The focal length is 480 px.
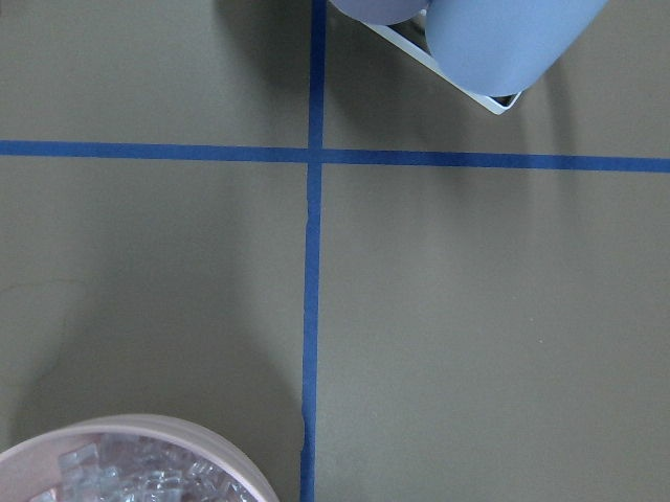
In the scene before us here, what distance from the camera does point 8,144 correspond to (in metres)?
0.33

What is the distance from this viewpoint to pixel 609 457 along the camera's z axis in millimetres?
349

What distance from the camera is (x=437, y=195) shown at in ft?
1.12

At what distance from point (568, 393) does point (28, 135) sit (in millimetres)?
417

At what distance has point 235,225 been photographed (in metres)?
0.33

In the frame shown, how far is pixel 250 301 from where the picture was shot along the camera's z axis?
0.34 meters

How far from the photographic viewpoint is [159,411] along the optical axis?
334mm

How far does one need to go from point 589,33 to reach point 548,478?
12.58 inches

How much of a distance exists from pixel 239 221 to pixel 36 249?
0.455 feet

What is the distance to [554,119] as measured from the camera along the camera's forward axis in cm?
34.3

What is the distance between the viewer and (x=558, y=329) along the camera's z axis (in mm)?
346

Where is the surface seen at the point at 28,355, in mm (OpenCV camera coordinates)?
(-210, 72, 329)

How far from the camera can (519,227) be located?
343 mm

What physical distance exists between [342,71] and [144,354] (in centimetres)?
23.8

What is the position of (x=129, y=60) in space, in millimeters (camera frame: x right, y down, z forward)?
(-141, -129, 329)

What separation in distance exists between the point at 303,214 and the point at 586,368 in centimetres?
23.1

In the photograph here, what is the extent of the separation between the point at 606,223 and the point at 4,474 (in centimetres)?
40.3

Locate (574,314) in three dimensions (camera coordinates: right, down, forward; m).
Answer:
(0.170, 0.046, 0.346)
